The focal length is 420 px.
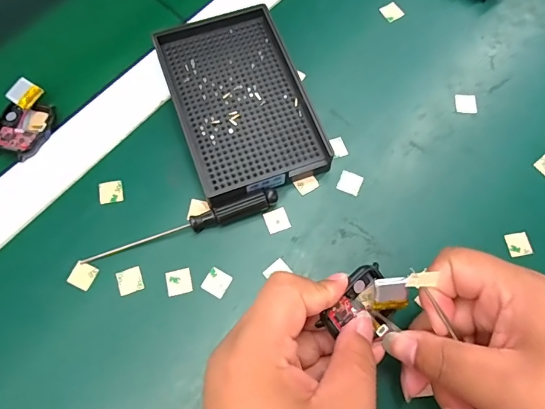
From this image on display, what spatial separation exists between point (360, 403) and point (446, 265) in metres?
0.085

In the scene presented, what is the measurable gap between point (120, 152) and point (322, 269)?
16.7 centimetres

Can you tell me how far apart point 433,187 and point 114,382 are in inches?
9.65

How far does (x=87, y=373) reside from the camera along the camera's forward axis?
254 mm

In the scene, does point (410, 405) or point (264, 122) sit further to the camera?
point (264, 122)

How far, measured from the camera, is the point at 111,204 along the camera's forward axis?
0.945 feet

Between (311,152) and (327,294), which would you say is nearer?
(327,294)

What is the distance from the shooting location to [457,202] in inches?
11.61

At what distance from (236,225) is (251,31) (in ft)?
0.496

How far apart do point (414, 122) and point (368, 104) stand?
0.037 m

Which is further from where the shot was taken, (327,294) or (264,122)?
(264,122)

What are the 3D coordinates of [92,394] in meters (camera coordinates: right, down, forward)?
(-0.108, 0.114, 0.251)

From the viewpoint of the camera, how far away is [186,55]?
311mm

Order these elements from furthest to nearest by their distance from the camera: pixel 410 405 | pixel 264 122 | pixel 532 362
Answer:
pixel 264 122 > pixel 410 405 > pixel 532 362

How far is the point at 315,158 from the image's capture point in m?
0.288

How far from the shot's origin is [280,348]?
0.187 meters

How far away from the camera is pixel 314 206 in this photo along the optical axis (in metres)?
0.290

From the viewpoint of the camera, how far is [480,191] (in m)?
0.298

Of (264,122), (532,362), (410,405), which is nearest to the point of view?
(532,362)

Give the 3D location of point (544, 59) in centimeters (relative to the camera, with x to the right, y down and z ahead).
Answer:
(21.9, -11.7, 33.6)

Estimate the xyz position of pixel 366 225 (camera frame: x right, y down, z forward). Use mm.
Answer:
(64, 14, 287)

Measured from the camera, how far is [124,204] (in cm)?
28.9

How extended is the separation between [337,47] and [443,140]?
113 millimetres
